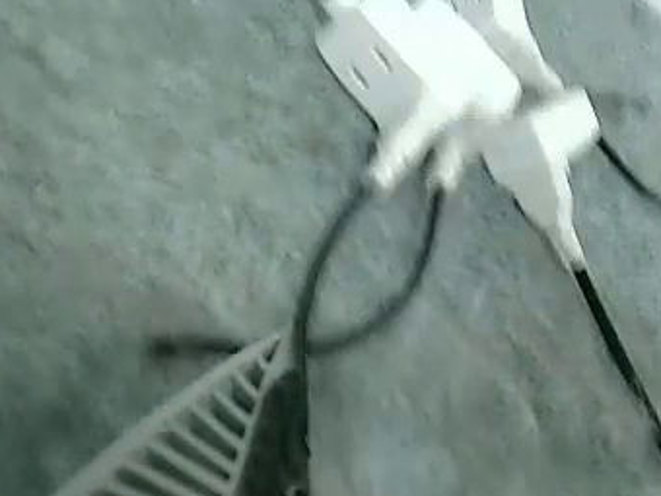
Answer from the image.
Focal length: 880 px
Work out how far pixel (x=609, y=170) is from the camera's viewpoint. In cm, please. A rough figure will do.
41 cm
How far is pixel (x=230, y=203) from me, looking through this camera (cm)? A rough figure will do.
24 cm
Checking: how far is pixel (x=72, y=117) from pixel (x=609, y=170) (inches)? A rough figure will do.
11 in
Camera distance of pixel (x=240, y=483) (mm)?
92 mm
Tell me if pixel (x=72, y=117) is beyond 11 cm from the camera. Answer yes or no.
yes
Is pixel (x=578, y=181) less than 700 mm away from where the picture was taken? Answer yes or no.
yes
